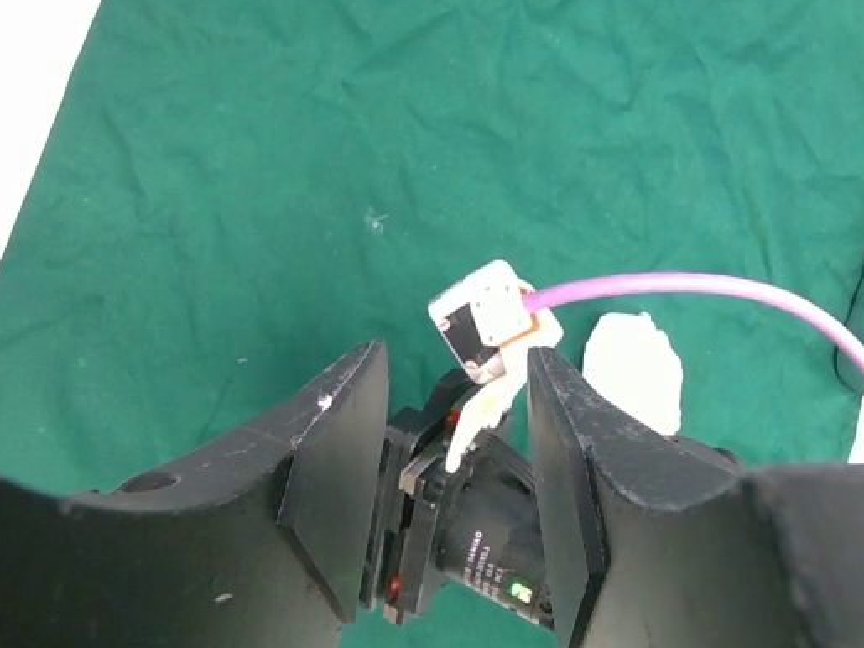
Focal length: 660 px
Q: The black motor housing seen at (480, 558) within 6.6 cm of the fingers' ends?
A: no
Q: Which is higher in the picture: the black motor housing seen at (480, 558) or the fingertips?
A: the fingertips
